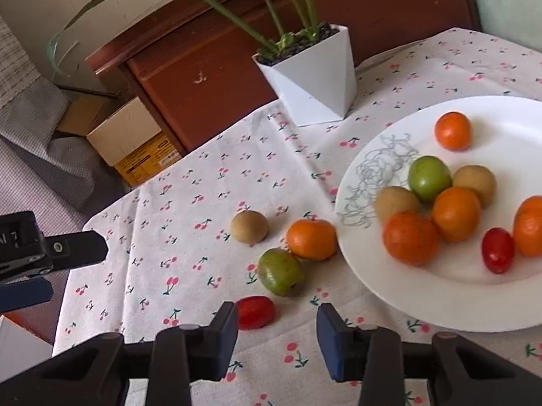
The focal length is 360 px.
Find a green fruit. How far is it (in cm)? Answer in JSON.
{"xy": [280, 273], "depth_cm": 22.2}
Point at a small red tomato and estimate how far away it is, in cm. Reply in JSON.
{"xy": [497, 242], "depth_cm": 16.5}
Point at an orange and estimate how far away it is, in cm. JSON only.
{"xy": [410, 237], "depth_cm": 18.3}
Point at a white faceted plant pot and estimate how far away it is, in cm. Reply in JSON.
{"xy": [312, 83], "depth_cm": 32.5}
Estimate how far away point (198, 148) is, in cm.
44.7
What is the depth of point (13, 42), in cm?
46.1
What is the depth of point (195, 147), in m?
0.45
